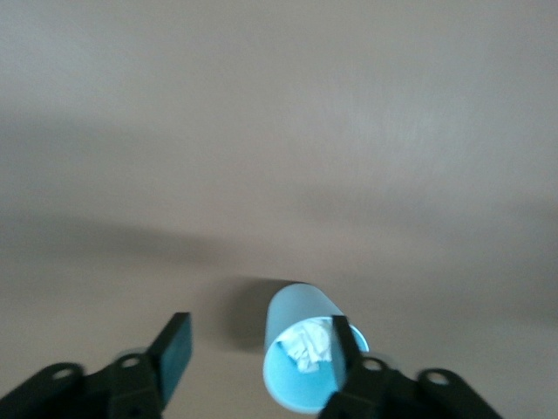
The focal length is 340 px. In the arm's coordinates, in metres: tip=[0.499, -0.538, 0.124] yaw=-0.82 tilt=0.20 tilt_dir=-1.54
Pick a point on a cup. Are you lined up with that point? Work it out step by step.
Cup: pixel (287, 382)
Going straight down, the gripper lands at: (246, 252)
Offset right in the image ≈ 0.022 m
Offset up in the image ≈ -0.075 m
Image right, in the arm's axes = (cos(yaw), sin(yaw)) = (cos(-0.82), sin(-0.82)) = (0.682, -0.731)
Image up, in the arm's axes = (-sin(yaw), cos(yaw)) = (0.731, 0.682)
Move = offset right × image right + offset up × image up = 0.022 × (0.682, -0.731) + (-0.075) × (0.731, 0.682) = (-0.040, -0.067) m
Goal = tip + move = (0.499, -0.538) + (-0.040, -0.067) = (0.459, -0.605) m
Length of the move = √((-0.040)² + (-0.067)²) = 0.078 m
Lined up (within 0.02 m)? 0.078 ≥ 0.02, so no
